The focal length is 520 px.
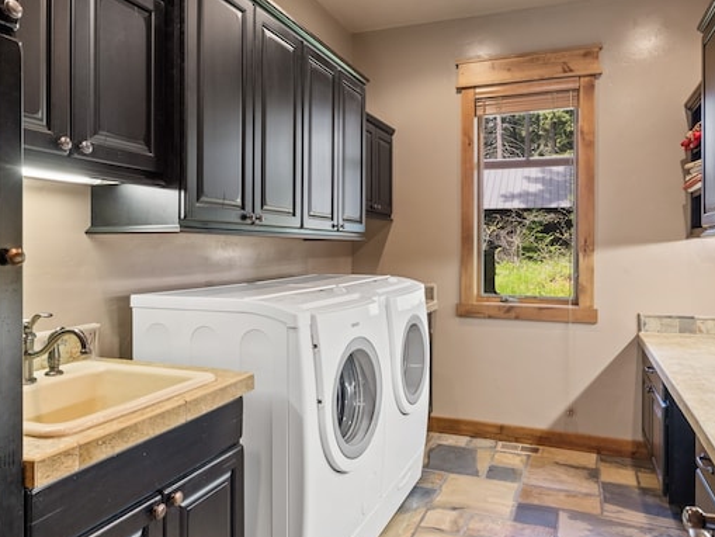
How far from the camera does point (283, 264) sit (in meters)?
3.14

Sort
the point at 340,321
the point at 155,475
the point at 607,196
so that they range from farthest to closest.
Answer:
1. the point at 607,196
2. the point at 340,321
3. the point at 155,475

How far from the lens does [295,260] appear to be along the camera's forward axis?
328 cm

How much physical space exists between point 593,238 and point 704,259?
2.14 feet

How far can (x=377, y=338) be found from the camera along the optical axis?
7.20 feet

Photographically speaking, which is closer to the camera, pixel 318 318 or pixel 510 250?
pixel 318 318

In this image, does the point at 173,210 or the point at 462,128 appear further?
the point at 462,128

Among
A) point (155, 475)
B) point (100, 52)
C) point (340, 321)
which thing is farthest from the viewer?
point (340, 321)

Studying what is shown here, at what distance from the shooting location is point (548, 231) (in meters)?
3.51

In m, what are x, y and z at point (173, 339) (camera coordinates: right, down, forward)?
(-0.66, 0.25, 1.89)

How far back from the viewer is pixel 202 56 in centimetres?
187

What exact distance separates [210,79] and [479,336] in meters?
2.53

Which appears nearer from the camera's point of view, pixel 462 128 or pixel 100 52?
pixel 100 52

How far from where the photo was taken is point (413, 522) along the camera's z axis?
2484 millimetres

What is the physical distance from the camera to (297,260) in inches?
130

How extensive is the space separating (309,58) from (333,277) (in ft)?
3.94

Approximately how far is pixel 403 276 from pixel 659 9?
7.82ft

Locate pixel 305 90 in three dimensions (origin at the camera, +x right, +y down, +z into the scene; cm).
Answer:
(-25, -86, 254)

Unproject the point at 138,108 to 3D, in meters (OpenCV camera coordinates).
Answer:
(-0.69, -0.51, 1.69)

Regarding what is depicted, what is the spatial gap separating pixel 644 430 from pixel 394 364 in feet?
6.38

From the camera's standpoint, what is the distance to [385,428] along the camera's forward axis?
2.28 metres

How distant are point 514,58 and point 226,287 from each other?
2.51 m

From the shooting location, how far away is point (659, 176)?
3163 mm
